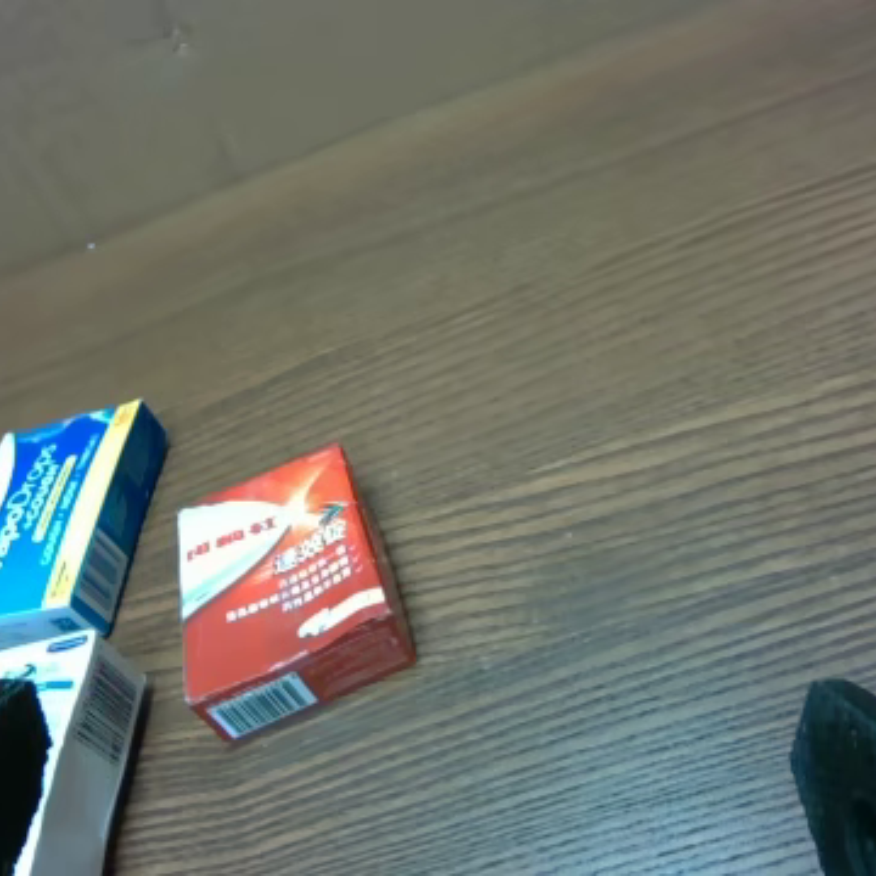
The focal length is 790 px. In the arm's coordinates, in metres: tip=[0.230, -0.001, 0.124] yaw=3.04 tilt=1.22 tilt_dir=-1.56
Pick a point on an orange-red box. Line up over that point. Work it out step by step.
Orange-red box: pixel (295, 616)
Spot straight below the gripper: below the image
Error right in the image ~ -0.075 m
Error up in the image ~ 0.093 m
Image right, in the arm's axes = (cos(yaw), sin(yaw)) = (cos(3.04), sin(3.04)) = (-0.995, 0.101)
Image up, in the arm's axes = (-sin(yaw), cos(yaw)) = (-0.101, -0.995)
Move = error right * image right + error up * image up = -0.075 * (-0.995, 0.101) + 0.093 * (-0.101, -0.995) = (0.065, -0.100) m
Goal = tip + move = (0.230, -0.001) + (0.065, -0.100) = (0.295, -0.101) m
Distance to move = sqrt(0.065**2 + (-0.100)**2) = 0.119 m
Lined up before moving (within 0.02 m)? 0.119 >= 0.02, so no
